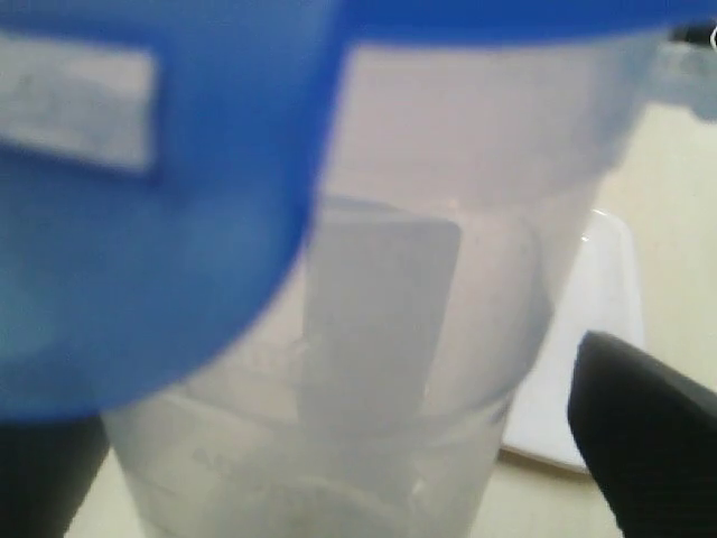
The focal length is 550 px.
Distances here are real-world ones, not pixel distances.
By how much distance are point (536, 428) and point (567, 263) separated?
12.0 cm

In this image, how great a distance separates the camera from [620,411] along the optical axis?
0.093 meters

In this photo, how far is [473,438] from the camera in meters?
0.206

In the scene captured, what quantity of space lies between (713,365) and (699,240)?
109 millimetres

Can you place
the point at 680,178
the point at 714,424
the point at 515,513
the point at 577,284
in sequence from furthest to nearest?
the point at 680,178
the point at 577,284
the point at 515,513
the point at 714,424

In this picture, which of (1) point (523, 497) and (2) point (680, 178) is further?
(2) point (680, 178)

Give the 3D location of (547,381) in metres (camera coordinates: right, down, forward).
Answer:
(0.078, 0.056, 0.227)

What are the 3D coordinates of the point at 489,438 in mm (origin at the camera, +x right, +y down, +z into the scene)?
(49, 72, 205)

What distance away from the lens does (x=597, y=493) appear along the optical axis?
0.188m

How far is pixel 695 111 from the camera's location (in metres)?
0.502

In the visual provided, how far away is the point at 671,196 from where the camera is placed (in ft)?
1.199

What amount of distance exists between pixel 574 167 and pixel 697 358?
17.8cm

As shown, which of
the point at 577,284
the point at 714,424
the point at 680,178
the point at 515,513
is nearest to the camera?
the point at 714,424

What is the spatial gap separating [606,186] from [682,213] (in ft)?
0.158

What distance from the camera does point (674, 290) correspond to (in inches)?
11.11

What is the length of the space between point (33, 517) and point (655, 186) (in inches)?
15.59

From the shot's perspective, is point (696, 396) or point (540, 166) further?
point (540, 166)

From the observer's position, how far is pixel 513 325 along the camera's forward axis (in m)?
0.264

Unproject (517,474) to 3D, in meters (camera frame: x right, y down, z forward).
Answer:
(0.056, 0.080, 0.193)

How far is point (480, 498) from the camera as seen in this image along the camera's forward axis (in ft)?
0.610

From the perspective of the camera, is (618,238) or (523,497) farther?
(618,238)

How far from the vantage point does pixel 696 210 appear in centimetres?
35.2
